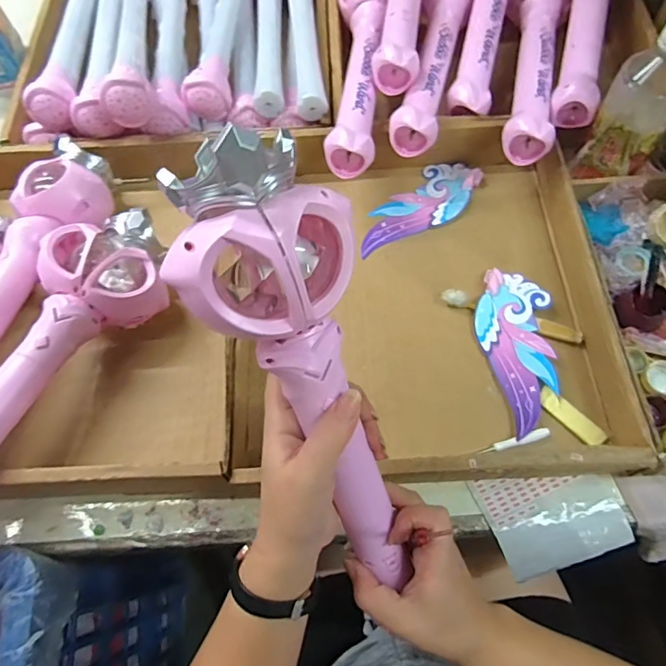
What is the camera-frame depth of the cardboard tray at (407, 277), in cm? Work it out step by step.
Opposite edges: (230, 417), (648, 419)
Actual size across the view: about 41.9 cm
Size in the image = sqrt((648 - 230)^2 + (419 - 417)^2) = 418 px
Focal length: about 480 px
Depth = focal length * actual size / size in the image = 480 * 41.9 / 418 = 48.1 cm
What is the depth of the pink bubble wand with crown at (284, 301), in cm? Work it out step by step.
Opposite edges: (158, 172), (394, 512)
Actual size across the view: about 24.5 cm
Size in the image = sqrt((394 - 158)^2 + (512 - 172)^2) = 414 px
Depth = focal length * actual size / size in the image = 480 * 24.5 / 414 = 28.4 cm
